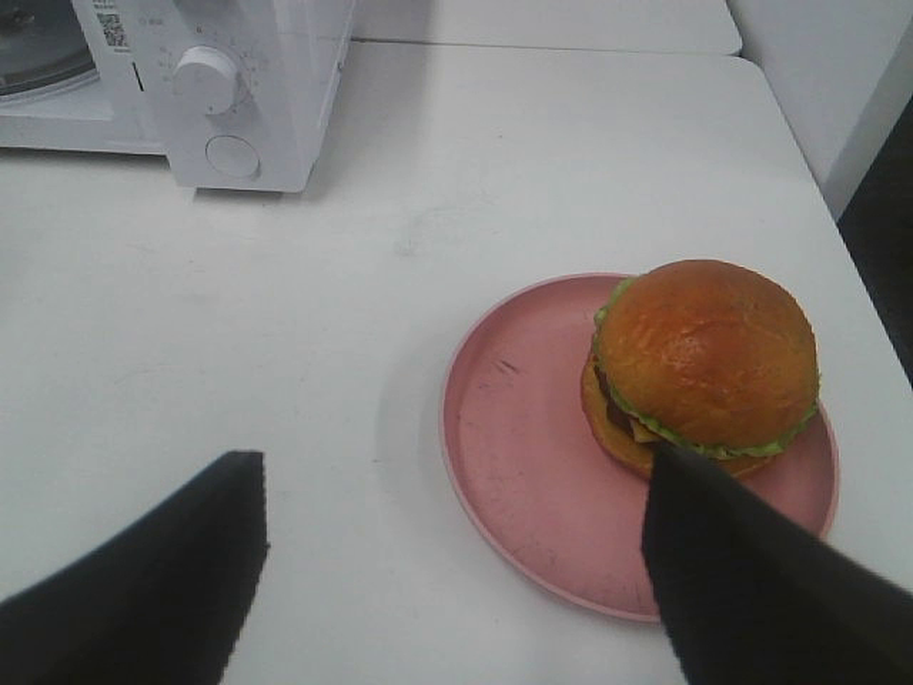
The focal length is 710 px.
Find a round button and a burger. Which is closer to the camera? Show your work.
Round button: pixel (233, 156), depth ~ 49.7 cm
Burger: pixel (702, 363), depth ~ 31.9 cm
Comparison: 31.9 < 49.7
Answer: burger
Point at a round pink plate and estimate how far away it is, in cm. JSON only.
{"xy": [552, 503], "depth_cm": 37.6}
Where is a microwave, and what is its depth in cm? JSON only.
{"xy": [220, 86], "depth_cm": 43.8}
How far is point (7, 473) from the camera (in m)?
0.388
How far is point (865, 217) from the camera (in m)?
0.589
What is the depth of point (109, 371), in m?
0.432
